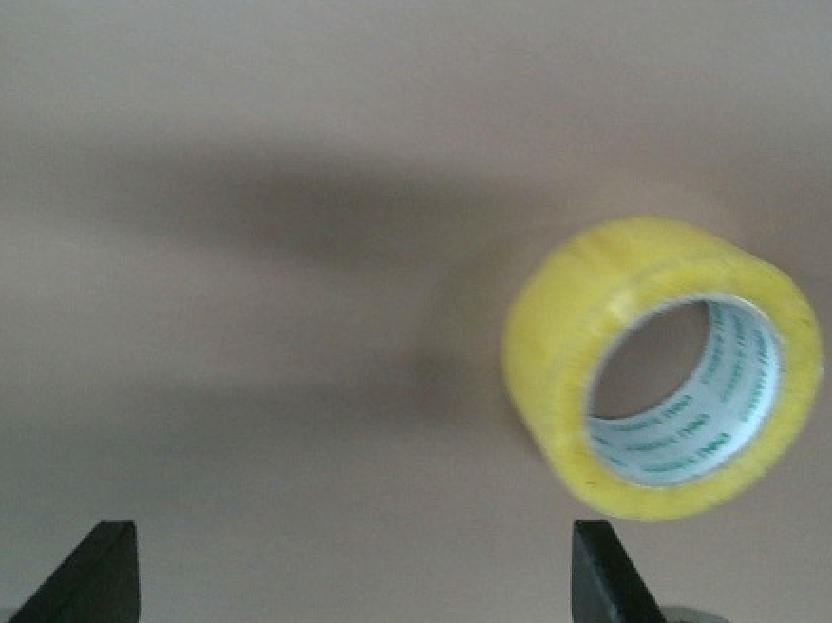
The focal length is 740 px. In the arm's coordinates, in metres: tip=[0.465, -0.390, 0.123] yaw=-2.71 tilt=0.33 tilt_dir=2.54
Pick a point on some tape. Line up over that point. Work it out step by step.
Tape: pixel (669, 460)
Going straight down, the gripper lands at: (317, 307)
Gap right in the image: about 0.137 m
Gap up in the image: about -0.070 m
Image right, in the arm's axes = (cos(yaw), sin(yaw)) = (cos(-2.71), sin(-2.71)) = (-0.908, -0.418)
Image up, in the arm's axes = (-sin(yaw), cos(yaw)) = (0.418, -0.908)
Move = gap right * image right + gap up * image up = 0.137 * (-0.908, -0.418) + (-0.070) * (0.418, -0.908) = (-0.154, 0.006) m
Goal = tip + move = (0.465, -0.390) + (-0.154, 0.006) = (0.311, -0.384) m
Distance to move = sqrt((-0.154)^2 + 0.006^2) = 0.154 m
Lined up already (within 0.02 m)? 0.154 >= 0.02, so no
